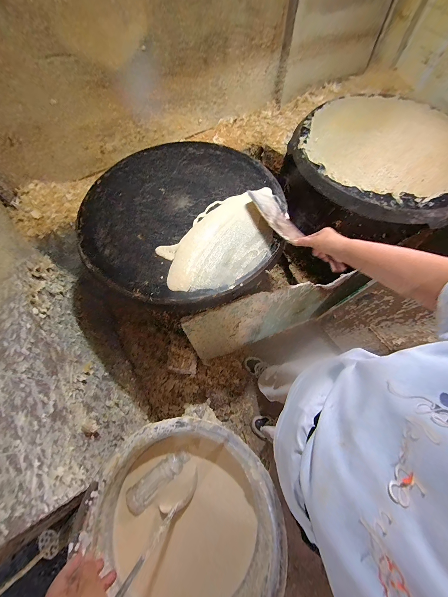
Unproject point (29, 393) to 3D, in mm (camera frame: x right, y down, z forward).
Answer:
(-404, 197, 467)

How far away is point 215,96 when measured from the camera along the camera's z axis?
900 millimetres

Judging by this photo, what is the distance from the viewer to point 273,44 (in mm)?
861

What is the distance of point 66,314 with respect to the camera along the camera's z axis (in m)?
0.783

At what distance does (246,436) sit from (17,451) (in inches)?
35.69

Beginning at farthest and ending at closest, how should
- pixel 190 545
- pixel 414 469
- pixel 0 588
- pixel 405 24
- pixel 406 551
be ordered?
pixel 405 24 → pixel 190 545 → pixel 0 588 → pixel 414 469 → pixel 406 551

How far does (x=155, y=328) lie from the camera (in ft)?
3.850

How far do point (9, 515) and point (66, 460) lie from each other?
5.37 inches

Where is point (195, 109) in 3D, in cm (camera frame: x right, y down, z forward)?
(-11.6, -75.4, 89.7)

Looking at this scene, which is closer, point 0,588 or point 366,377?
point 366,377

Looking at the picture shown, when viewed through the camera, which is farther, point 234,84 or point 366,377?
point 234,84

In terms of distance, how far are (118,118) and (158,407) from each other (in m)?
1.174

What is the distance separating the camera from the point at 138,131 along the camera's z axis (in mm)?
846

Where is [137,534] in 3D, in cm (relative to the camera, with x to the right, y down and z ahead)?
(-20.8, 56.5, 53.8)

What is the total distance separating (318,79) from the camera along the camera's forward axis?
1.045 meters

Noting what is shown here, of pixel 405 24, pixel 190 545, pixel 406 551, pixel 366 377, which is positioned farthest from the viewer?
pixel 405 24

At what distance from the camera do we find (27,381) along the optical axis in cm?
48.5

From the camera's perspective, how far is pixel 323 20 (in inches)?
33.82

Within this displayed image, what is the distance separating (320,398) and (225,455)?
1.196ft

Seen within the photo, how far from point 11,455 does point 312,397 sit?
521 millimetres

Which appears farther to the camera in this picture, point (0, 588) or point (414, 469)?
point (0, 588)

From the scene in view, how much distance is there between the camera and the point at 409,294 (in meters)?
0.383

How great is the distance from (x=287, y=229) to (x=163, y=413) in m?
0.950
